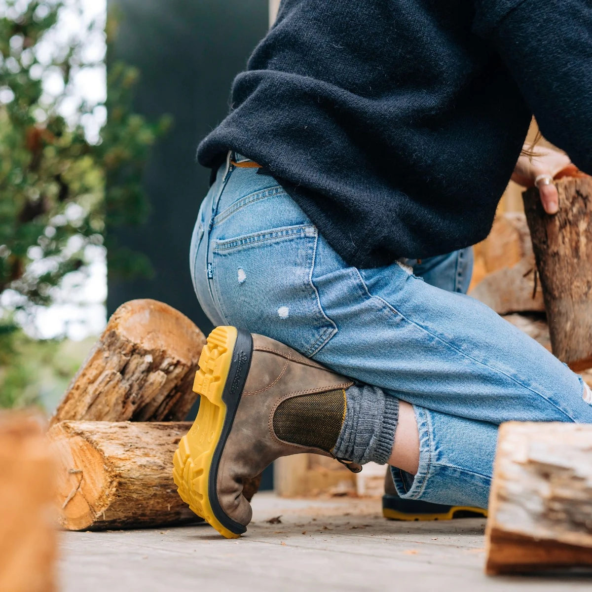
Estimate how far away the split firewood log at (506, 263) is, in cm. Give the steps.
Edge pixels: (505, 213), (504, 314)
Physical size ≈ 31.0 cm
Size in pixels = √((505 - 504)² + (314 - 213)²) = 101 px
Focal length ≈ 690 px
Distance = focal length · physical size / size in pixels = 690 · 31.0 / 101 = 211.8 cm
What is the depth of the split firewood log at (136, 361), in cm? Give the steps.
Edge pixels: (64, 396), (197, 396)
Physical size ≈ 31.3 cm
Size in pixels = 197 - 64 = 133 px
Distance = focal length · physical size / size in pixels = 690 · 31.3 / 133 = 162.4 cm
